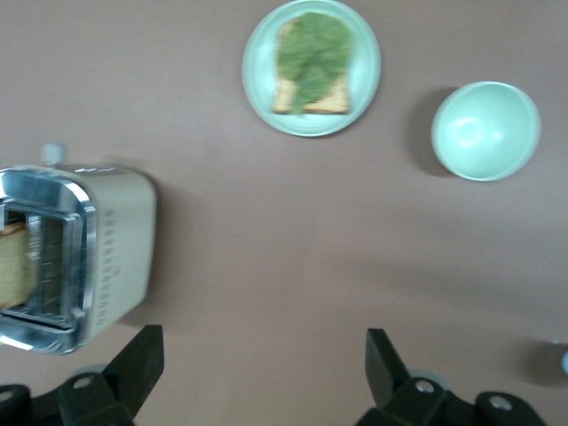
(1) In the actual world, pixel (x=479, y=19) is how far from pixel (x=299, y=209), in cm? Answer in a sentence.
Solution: Taking depth into account, pixel (x=479, y=19) and pixel (x=299, y=209) are 39.0cm apart.
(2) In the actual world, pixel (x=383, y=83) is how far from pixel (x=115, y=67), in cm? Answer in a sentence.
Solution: Taking depth into account, pixel (x=383, y=83) and pixel (x=115, y=67) are 44.0cm apart.
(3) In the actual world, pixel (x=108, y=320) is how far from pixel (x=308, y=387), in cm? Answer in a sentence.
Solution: Taking depth into account, pixel (x=108, y=320) and pixel (x=308, y=387) are 36.1cm apart.
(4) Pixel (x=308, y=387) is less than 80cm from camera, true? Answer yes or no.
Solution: Yes.
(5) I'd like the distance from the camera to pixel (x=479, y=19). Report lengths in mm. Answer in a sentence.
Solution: Pixel (x=479, y=19) lies at roughly 502mm from the camera.
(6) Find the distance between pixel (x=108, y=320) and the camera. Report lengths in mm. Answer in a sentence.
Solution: From the viewpoint of this photo, pixel (x=108, y=320) is 509mm away.
